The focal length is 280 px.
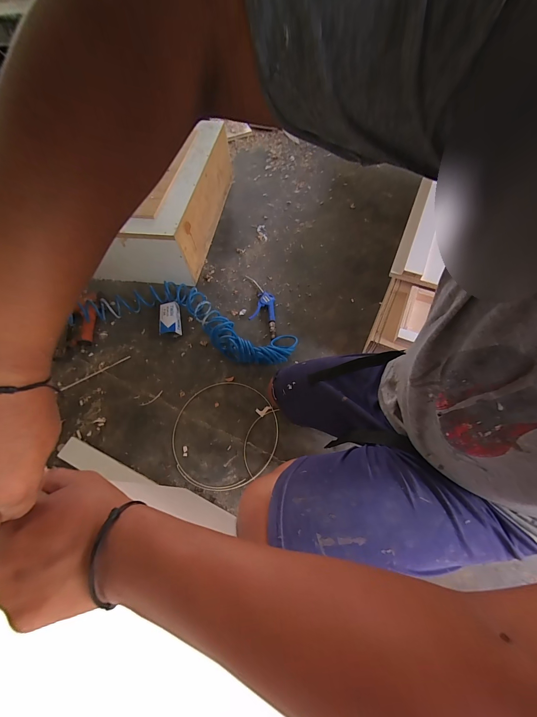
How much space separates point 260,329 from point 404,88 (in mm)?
822

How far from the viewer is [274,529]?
0.328m

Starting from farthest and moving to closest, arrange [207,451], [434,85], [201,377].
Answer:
[201,377], [207,451], [434,85]

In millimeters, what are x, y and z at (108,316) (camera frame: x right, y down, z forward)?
(-563, -148, 977)

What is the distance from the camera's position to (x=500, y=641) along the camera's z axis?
0.124 metres

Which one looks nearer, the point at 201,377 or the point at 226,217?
the point at 201,377

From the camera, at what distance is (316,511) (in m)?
0.333

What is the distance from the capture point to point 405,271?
0.750 meters

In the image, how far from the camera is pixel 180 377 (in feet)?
2.891

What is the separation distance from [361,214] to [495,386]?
1.194m

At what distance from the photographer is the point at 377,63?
137 millimetres

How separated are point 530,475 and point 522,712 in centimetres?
15.7

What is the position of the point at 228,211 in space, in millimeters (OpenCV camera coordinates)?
(-182, -667, 1257)

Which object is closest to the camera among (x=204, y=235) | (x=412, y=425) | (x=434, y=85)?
(x=434, y=85)

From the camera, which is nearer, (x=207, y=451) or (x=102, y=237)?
(x=102, y=237)

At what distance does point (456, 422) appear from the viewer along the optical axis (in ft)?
0.839

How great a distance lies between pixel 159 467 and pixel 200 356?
1.149ft

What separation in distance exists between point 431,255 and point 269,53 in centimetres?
73.3

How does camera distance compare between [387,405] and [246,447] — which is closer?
[387,405]

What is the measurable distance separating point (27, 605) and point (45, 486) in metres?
0.090

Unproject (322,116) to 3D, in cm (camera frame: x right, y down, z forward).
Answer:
(3.1, -13.9, 16.0)

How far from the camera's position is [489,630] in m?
0.129

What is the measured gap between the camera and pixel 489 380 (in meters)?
0.216
